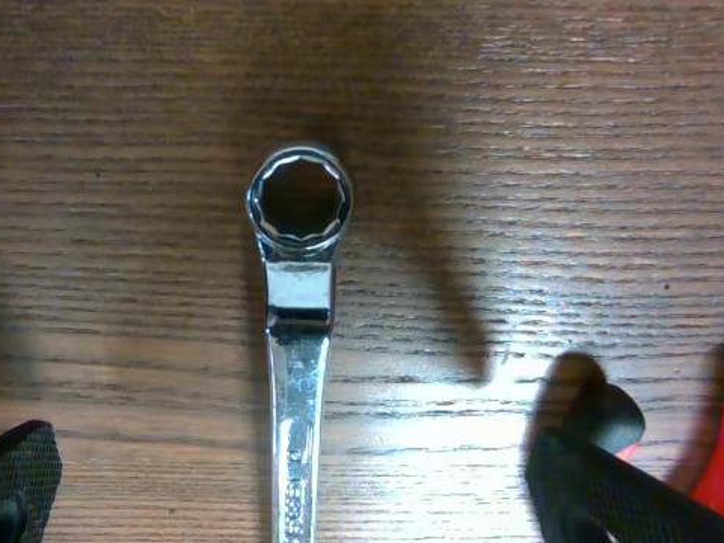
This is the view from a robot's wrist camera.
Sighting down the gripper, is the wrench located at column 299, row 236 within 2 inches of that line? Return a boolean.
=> true
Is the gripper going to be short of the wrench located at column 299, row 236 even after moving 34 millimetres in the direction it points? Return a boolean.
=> false
